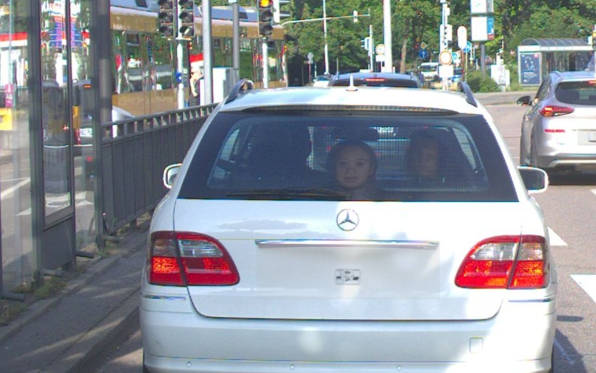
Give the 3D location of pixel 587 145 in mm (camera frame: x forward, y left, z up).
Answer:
(29151, -4006, 559)

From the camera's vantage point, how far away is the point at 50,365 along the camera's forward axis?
1051 centimetres

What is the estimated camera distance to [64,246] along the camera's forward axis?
13.4 m

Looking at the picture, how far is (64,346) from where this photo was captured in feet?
36.5

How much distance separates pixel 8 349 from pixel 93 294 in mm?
2751

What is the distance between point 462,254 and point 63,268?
17.8 ft

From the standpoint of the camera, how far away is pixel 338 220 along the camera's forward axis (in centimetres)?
819

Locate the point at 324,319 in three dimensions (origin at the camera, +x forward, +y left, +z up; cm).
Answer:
(816, -10, -51)

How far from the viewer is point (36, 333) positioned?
11.6m

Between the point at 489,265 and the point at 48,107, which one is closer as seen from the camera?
the point at 489,265

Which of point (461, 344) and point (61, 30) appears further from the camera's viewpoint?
point (61, 30)

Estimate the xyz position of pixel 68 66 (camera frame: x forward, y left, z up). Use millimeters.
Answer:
(13716, 1483, 771)

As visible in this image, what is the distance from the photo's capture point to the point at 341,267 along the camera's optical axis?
8218 mm

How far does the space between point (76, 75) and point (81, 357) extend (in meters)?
3.62

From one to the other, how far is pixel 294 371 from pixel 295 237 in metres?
0.51

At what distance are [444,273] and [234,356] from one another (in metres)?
0.87

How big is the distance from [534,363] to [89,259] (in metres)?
6.75

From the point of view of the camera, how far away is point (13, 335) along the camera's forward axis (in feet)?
36.3

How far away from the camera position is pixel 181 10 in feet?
137

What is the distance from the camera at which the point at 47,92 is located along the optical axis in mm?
12983
